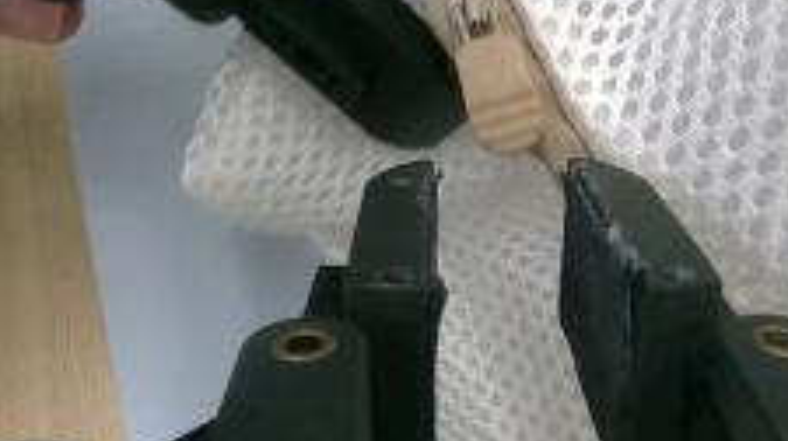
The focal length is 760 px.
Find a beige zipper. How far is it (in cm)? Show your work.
Position in the image: (516, 117)
Opposite edges: (452, 54), (521, 20)
Apparent span = √((521 - 452)² + (54 - 20)²) = 77 px
Physical span ≈ 1.2 cm
Depth = focal length × physical span / apparent span = 760 × 1.2 / 77 = 11.8 cm
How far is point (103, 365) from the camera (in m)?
0.212
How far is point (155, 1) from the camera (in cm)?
27.1
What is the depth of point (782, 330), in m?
0.069
